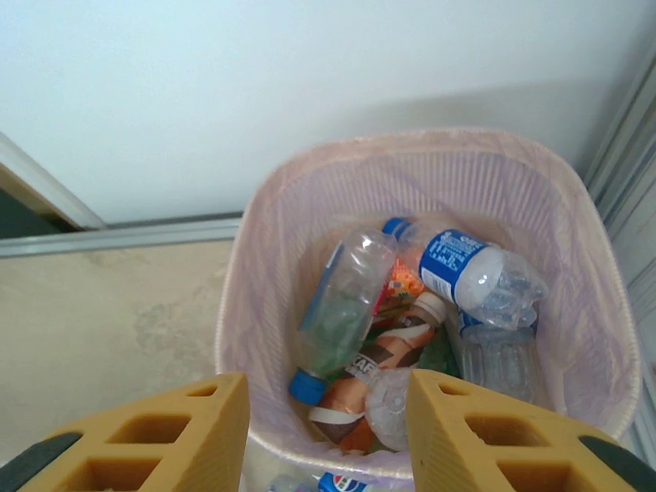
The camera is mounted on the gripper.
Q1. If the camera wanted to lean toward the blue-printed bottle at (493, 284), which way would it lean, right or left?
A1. Right.

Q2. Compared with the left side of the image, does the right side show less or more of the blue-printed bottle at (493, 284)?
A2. More.

